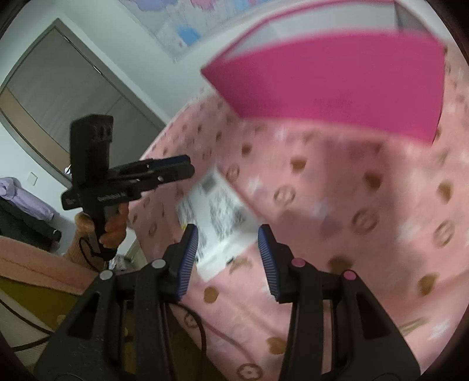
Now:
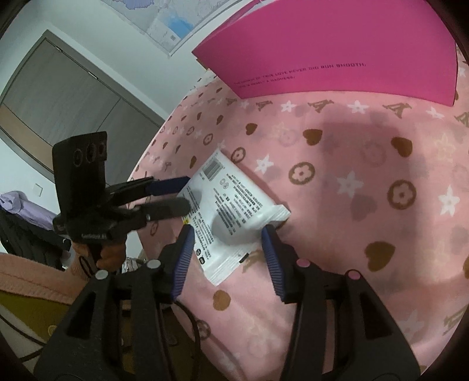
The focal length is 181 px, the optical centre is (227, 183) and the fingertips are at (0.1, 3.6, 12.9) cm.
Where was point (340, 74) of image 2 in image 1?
[332, 108]
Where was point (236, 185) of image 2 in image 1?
[228, 200]
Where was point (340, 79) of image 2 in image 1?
[329, 114]
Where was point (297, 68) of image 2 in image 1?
[293, 99]
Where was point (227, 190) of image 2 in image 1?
[220, 203]
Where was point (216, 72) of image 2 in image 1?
[220, 92]
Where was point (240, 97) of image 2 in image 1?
[239, 116]
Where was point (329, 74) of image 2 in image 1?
[321, 107]
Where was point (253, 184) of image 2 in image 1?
[242, 200]
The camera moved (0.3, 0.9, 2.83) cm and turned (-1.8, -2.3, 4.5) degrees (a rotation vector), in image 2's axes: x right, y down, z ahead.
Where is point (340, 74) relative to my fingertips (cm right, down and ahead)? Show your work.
Same point in image 1: (332, 108)
Lens distortion: too large to triangulate
Estimated depth ≈ 11.0 cm
Right of the camera ≈ 9.7 cm
Down from the camera ≈ -9.3 cm
Offset = (right, down, depth) − fingertips = (9.7, -9.3, 11.0) − (0.1, 3.6, 12.9) = (9.6, -12.9, -1.9) cm
Is that point where the fingertips would close? no
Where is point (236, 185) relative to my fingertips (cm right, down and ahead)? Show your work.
Same point in image 1: (228, 200)
Lens distortion: small
With the camera's turn undone = (228, 200) rotated by (1.8, 2.3, -4.5) degrees = (236, 194)
Parallax in y = 194 − 185 = 9 px, too small to triangulate
Estimated depth ≈ 14.6 cm
Right of the camera = (x − centre x) × depth / focal length = (236 − 227) × 14.6 / 181 = 0.7 cm
Down from the camera = (y − centre y) × depth / focal length = (185 − 183) × 14.6 / 181 = 0.2 cm
Offset = (right, down, depth) − fingertips = (0.7, 0.2, 14.6) − (0.1, 3.6, 12.9) = (0.6, -3.4, 1.7) cm
Is that point where the fingertips would close? no
